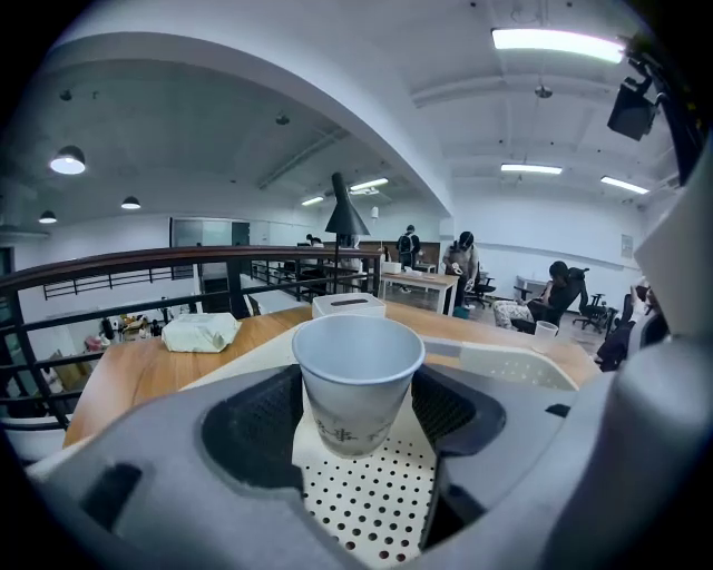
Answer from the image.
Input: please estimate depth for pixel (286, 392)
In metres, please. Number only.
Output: 0.07
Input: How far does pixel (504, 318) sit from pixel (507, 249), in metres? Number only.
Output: 3.12
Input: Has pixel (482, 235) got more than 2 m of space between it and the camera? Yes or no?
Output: yes
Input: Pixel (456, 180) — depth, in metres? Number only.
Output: 3.64
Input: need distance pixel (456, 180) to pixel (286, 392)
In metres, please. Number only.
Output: 5.26
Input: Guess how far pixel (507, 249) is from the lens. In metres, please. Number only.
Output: 3.18
